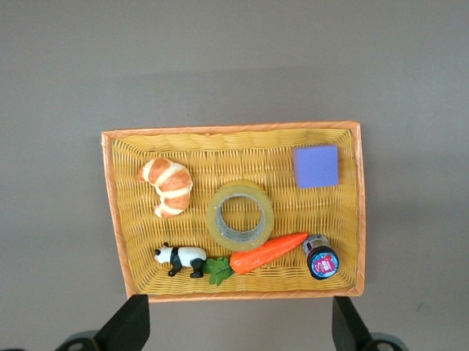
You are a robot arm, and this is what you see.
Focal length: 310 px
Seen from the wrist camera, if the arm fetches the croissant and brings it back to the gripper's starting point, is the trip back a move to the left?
No
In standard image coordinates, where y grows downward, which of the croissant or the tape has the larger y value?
The tape
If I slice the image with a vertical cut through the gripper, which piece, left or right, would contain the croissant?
Left
